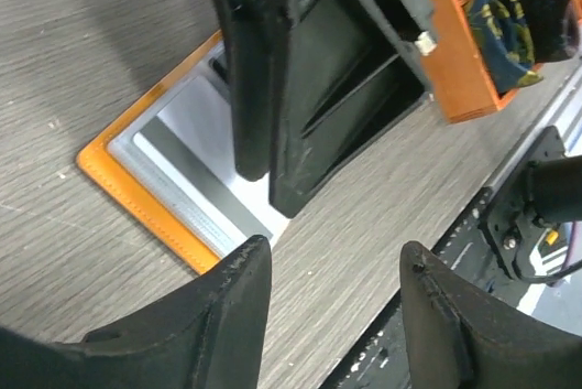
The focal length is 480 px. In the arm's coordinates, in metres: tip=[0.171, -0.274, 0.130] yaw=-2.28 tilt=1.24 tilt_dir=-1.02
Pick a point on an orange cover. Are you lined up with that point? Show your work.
Orange cover: pixel (102, 169)
Going straight down, the gripper lands at: (175, 269)
Offset right in the picture ≈ -0.041 m
Offset up in the picture ≈ 0.043 m
Picture right, in the arm's axes = (cos(yaw), sin(yaw)) = (cos(-2.28), sin(-2.28)) = (-0.651, -0.759)
Picture up, in the arm's axes = (-sin(yaw), cos(yaw)) = (0.759, -0.651)
Move = offset right × picture right + offset up × picture up = -0.041 × (-0.651, -0.759) + 0.043 × (0.759, -0.651) = (0.059, 0.003) m
New position = tip + move = (0.171, -0.274) + (0.059, 0.003) = (0.230, -0.271) m
Distance to move = √(0.059² + 0.003²) = 0.059 m
Lined up (within 0.02 m)? 0.059 ≥ 0.02, so no
